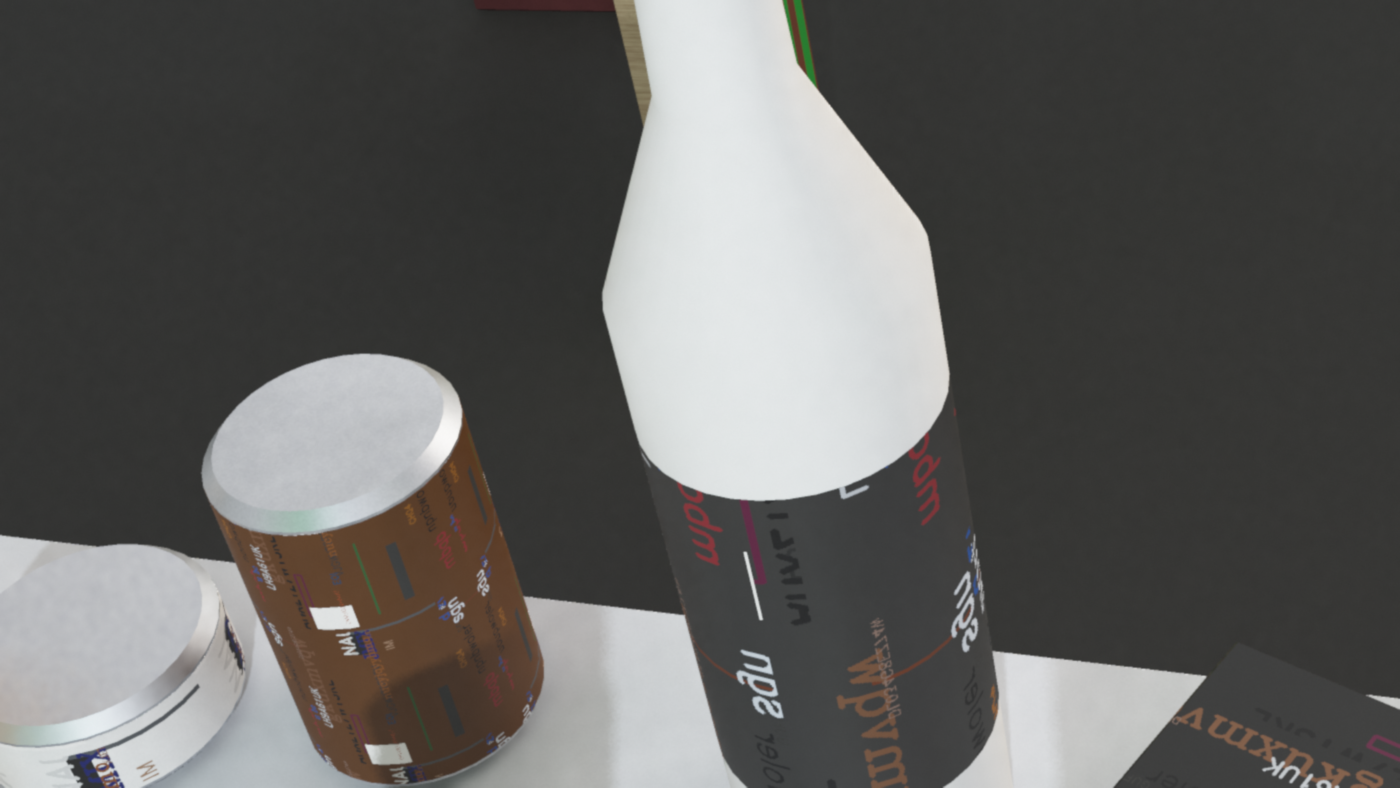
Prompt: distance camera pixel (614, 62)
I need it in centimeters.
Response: 256.2 centimetres

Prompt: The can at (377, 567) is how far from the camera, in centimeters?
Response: 63.5 centimetres

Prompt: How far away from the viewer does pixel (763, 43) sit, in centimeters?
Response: 48.9 centimetres

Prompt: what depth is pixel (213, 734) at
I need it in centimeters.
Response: 71.7 centimetres

